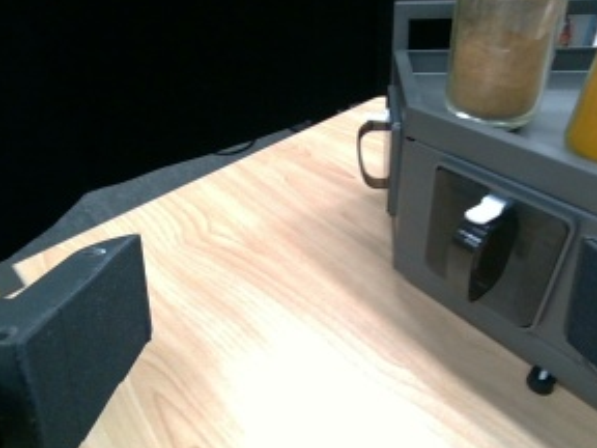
For this image, determine the depth of the point at (65, 40). In mm, please. No need to be exact. Say it as you would aloud.
Answer: one thousand millimetres
What is the Euclidean distance between the point at (65, 40) and the point at (247, 54), in mm? No need to be exact. Say it as you would aloud.
Answer: four hundred fifty-four millimetres
depth of the point at (247, 54)
In mm, please. No need to be exact. Say it as you would aloud.
Answer: one thousand two hundred fifty-six millimetres
